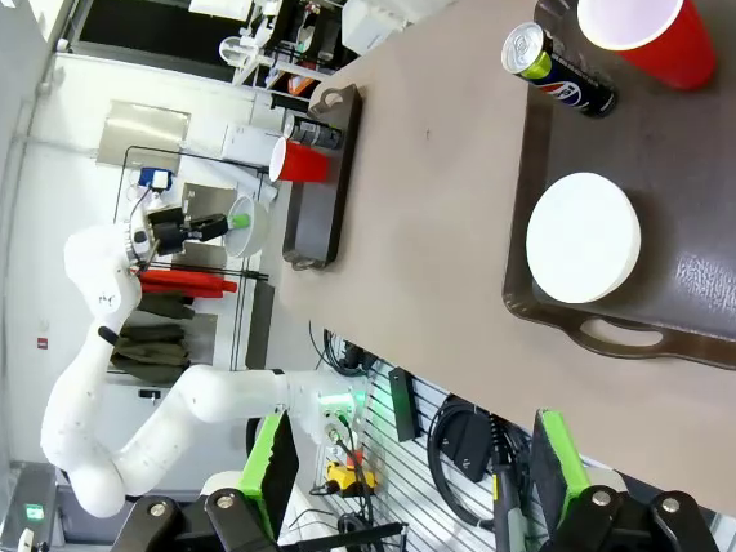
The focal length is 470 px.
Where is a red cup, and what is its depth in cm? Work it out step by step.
Position in the image: (297, 163)
Opposite edges: (271, 158), (328, 161)
Apparent size = √((328 − 271)² + (161 − 158)²) = 57 px
Actual size ≈ 12.6 cm
Distance from the camera = focal length × actual size ÷ apparent size = 470 × 12.6 ÷ 57 = 103.9 cm
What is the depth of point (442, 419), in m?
0.792
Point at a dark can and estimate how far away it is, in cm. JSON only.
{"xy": [531, 53], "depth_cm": 36.8}
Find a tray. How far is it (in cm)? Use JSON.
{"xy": [695, 156], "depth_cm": 33.6}
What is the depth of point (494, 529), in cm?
68.0
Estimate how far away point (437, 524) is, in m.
0.801
